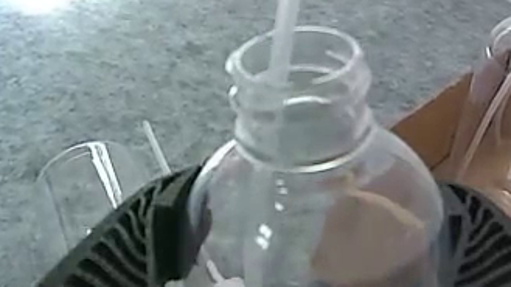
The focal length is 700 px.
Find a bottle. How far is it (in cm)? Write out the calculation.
Pixel: (317, 211)
Opposite edges: (193, 223), (441, 223)
Apparent size = 441 - 193 = 248 px
Actual size ≈ 4.0 cm
Distance = focal length · actual size / apparent size = 700 · 4.0 / 248 = 11.3 cm
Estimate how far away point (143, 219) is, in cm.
11.2
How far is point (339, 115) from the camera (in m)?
0.11
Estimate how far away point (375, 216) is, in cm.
10.9
